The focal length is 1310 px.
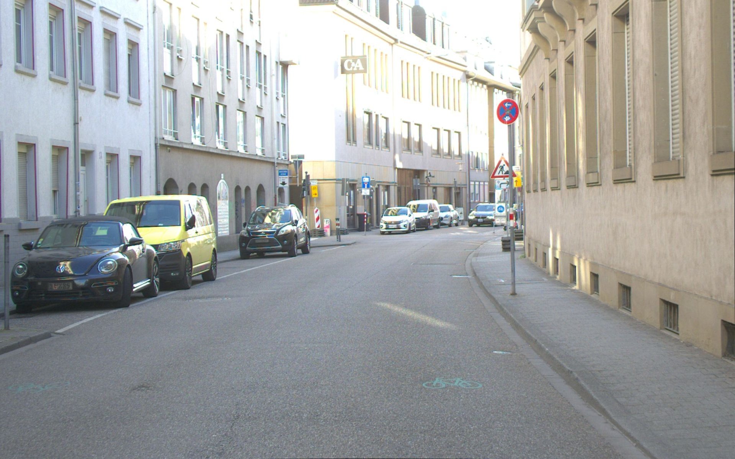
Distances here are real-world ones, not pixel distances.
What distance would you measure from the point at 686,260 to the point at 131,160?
2272cm

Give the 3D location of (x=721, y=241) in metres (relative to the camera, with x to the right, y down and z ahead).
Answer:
(3.31, 0.16, 12.18)

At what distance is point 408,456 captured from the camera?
316 inches

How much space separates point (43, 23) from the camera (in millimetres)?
27704

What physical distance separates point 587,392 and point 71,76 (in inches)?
817

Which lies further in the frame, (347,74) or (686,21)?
(347,74)

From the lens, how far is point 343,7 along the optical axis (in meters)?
70.6

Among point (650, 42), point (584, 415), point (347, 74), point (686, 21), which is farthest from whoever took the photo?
point (347, 74)

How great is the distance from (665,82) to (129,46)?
866 inches

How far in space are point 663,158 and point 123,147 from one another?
21.0m

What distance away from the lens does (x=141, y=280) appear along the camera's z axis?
20.8 metres

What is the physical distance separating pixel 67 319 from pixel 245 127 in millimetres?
30301

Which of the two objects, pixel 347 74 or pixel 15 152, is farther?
pixel 347 74

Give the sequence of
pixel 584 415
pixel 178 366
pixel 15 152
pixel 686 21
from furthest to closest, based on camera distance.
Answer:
pixel 15 152 → pixel 686 21 → pixel 178 366 → pixel 584 415

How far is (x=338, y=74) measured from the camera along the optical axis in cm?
7090

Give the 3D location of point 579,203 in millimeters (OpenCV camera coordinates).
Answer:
(3802, -374, 23319)

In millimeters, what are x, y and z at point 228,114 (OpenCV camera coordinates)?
(-4770, -3845, 45810)

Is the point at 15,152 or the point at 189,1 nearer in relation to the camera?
the point at 15,152

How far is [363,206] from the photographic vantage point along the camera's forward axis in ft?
244

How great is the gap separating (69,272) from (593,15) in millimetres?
8979

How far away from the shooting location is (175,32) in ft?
129

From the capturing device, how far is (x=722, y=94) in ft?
39.2

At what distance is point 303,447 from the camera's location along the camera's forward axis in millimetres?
8315
